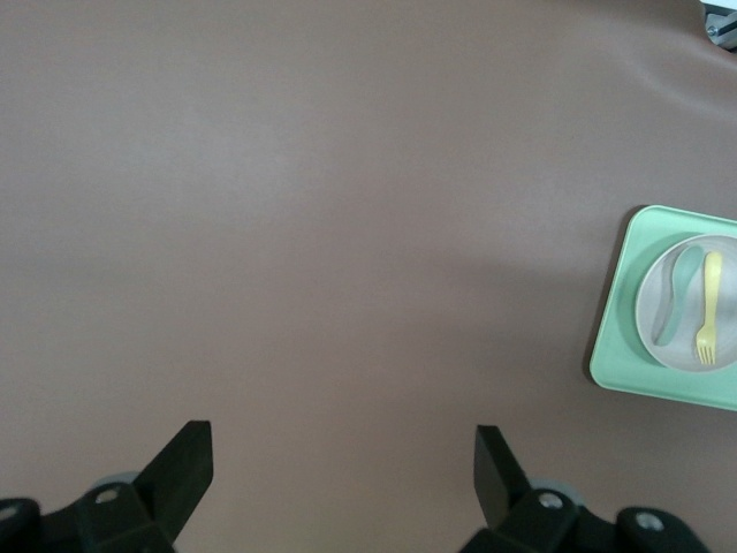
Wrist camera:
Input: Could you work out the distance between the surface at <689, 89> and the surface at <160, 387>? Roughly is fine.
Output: Around 32 in.
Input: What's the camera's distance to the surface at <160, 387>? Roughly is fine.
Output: Around 24 in.
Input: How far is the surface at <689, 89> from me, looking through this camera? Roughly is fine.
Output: Around 23 in.
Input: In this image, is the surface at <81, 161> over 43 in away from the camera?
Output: No.
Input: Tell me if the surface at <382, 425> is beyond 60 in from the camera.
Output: No.
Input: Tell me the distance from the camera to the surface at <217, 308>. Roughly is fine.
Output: Around 24 in.
